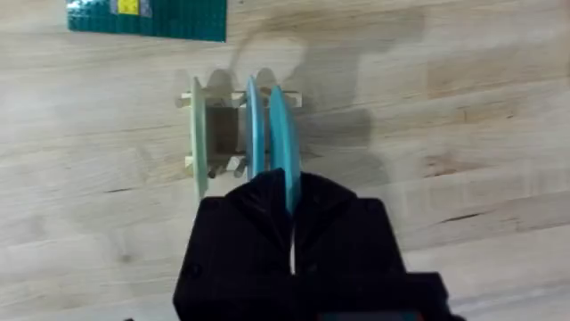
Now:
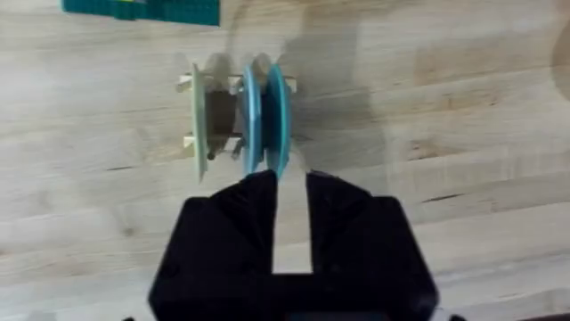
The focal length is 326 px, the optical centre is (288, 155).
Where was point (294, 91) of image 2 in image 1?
[299, 105]
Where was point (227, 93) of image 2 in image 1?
[229, 108]
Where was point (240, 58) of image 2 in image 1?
[243, 74]
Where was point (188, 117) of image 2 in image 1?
[189, 133]
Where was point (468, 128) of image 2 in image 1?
[486, 143]
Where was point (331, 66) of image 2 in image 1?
[339, 80]
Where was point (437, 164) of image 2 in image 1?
[455, 181]
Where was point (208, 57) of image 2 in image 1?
[211, 73]
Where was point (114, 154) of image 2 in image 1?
[113, 175]
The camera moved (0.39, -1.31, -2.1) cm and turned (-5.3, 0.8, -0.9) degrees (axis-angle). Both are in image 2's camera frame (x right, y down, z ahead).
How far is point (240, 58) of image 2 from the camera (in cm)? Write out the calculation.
In image 1: (243, 74)
Lens distortion: small
Corrected for the turn = (243, 74) rotated by (5.3, -0.8, 0.9) degrees = (239, 40)
Disparity in y = 40 − 58 = -18 px
Pixels from centre = 40 − 155 = -115 px
Depth = (focal length × move down − pixels from centre × move ahead) / disparity = (326 × (-1.31) − (-115) × (-2.1)) / (-18) = (-427.06 − 241.5) / (-18) = -668.56 / (-18) = 37.1 cm
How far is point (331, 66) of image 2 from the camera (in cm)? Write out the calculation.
In image 1: (339, 80)
Lens distortion: small
Corrected for the turn = (339, 80) rotated by (5.3, -0.8, 0.9) degrees = (337, 48)
Disparity in y = 48 − 66 = -18 px
Pixels from centre = 48 − 155 = -107 px
Depth = (focal length × move down − pixels from centre × move ahead) / disparity = (326 × (-1.31) − (-107) × (-2.1)) / (-18) = (-427.06 − 224.7) / (-18) = -651.76 / (-18) = 36.2 cm
